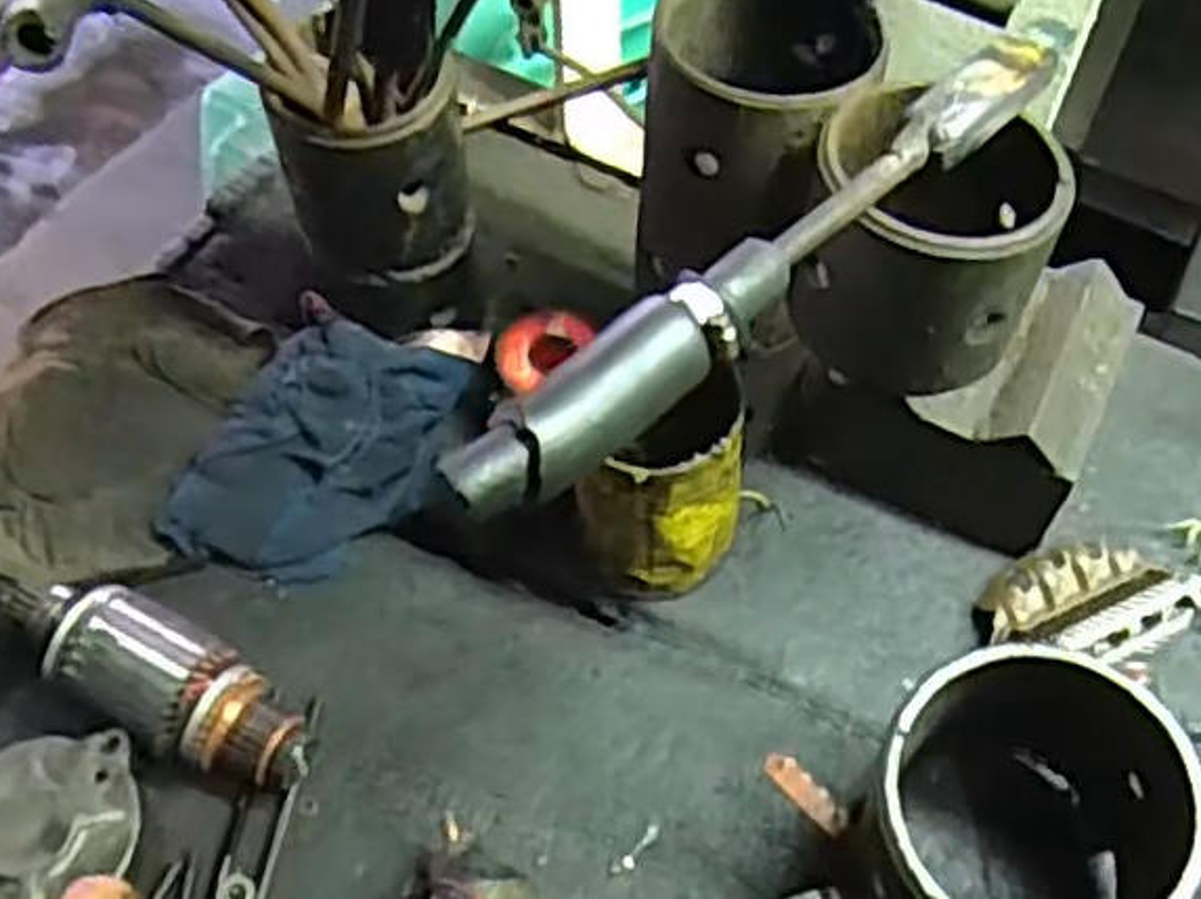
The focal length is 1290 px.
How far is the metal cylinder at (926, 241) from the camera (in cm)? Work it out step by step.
Edge pixels: (924, 85), (837, 372)
Actual span across the view ≈ 11.1 cm
Span in the image = √((924 − 837)² + (372 − 85)²) = 300 px
Depth = focal length × actual span / span in the image = 1290 × 11.1 / 300 = 47.7 cm
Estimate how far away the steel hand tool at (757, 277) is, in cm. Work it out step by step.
Edge pixels: (462, 509), (1044, 45)
Actual span across the view ≈ 23.5 cm
Span in the image = √((1044 − 462)² + (509 − 45)²) = 744 px
Depth = focal length × actual span / span in the image = 1290 × 23.5 / 744 = 40.7 cm
